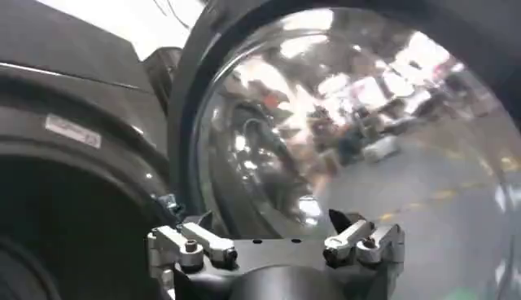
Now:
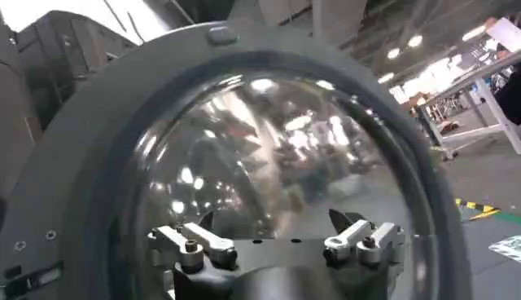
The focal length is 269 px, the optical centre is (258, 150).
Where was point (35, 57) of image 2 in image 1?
[150, 81]
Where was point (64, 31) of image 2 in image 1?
[166, 60]
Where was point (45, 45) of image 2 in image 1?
[154, 72]
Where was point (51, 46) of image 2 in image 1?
[157, 72]
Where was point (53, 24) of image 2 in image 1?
[156, 57]
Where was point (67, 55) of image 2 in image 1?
[167, 76]
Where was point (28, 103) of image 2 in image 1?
[162, 115]
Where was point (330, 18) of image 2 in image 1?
out of view
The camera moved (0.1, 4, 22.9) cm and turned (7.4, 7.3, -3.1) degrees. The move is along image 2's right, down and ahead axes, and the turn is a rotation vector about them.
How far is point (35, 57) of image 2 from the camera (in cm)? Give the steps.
Match in image 1: (150, 81)
Lens distortion: small
Corrected for the turn = (150, 81) rotated by (-7.4, -7.3, 3.1) degrees = (115, 107)
Shift in x = 115 − 35 = 80 px
Pixels from centre = 115 − 258 = -143 px
Depth = (focal length × move right − pixels from centre × move ahead) / shift = (269 × 0.1 − (-143) × 22.9) / 80 = (26.9 − (-3274.7)) / 80 = 3301.6 / 80 = 41.3 cm
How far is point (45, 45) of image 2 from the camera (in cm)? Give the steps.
Match in image 1: (154, 72)
Lens distortion: small
Corrected for the turn = (154, 72) rotated by (-7.4, -7.3, 3.1) degrees = (120, 99)
Shift in x = 120 − 45 = 75 px
Pixels from centre = 120 − 258 = -138 px
Depth = (focal length × move right − pixels from centre × move ahead) / shift = (269 × 0.1 − (-138) × 22.9) / 75 = (26.9 − (-3160.2)) / 75 = 3187.1 / 75 = 42.5 cm
